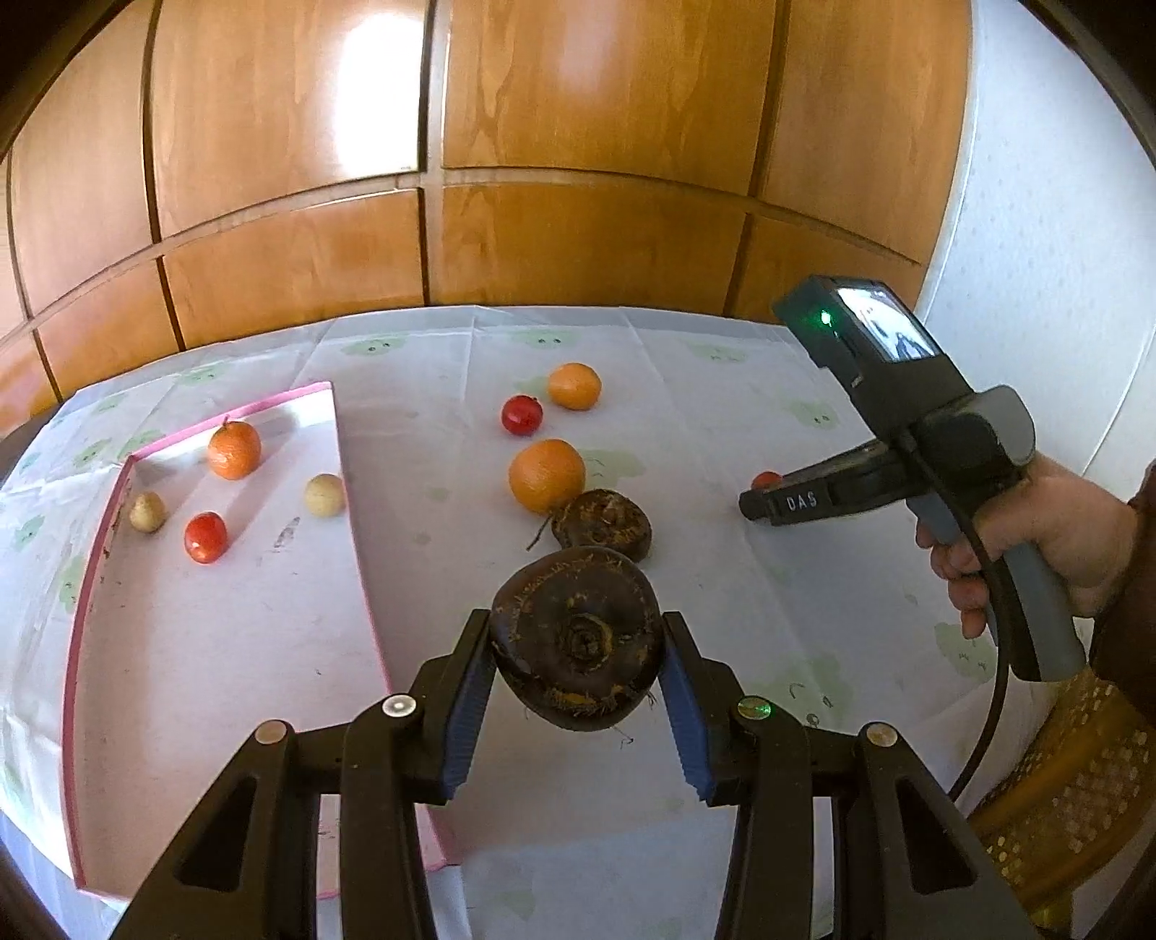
open gripper how much for the dark brown beetroot? (in metres) Digits only. 0.041
Looking at this photo, is the dark brown beetroot or the desk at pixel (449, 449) farther from where the picture was taken? desk
Estimate the distance that separates the red tomato at pixel (206, 537) and the desk. (in metres) Digits only. 0.164
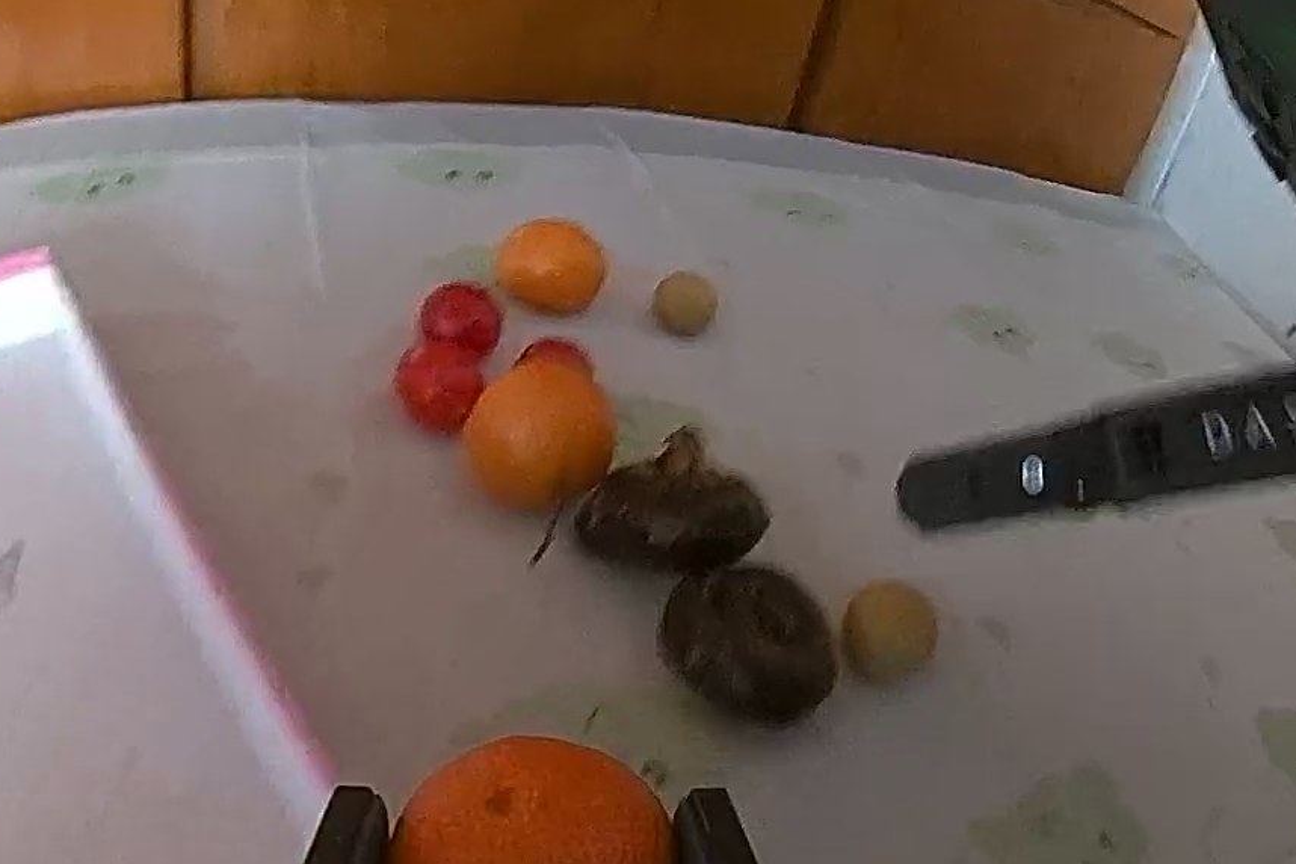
open gripper how much for the mandarin? (in metres) Digits only. 0.039
Looking at this photo, is the worktop or the small round fruit farther from where the picture was taken? small round fruit
Estimate the distance that separates the worktop at pixel (1062, 623) and the small round fruit at pixel (686, 301). (in metres) Digits only. 0.176
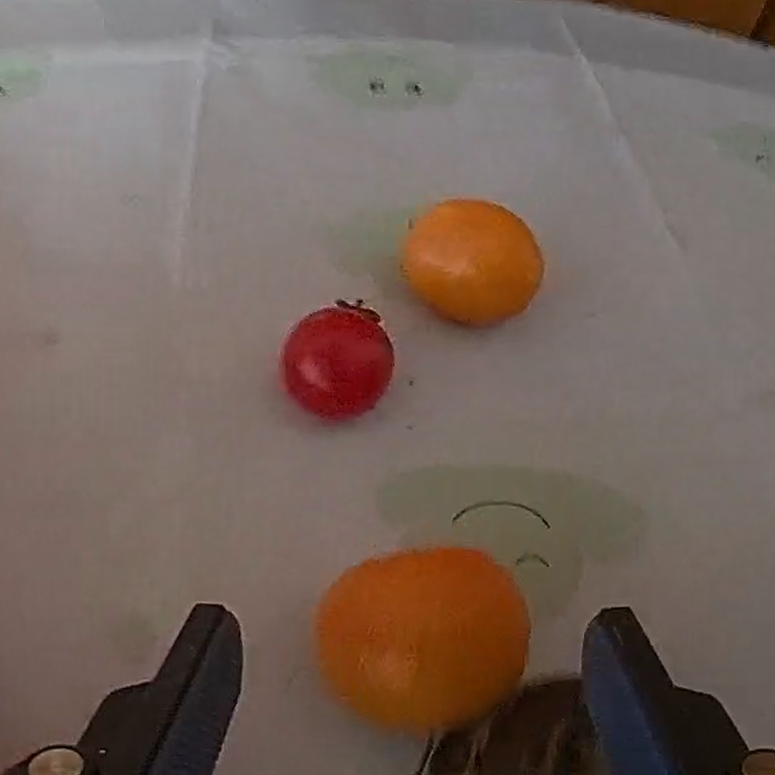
open gripper how much for the red tomato-like fruit? (in metres) Digits only. 0.029
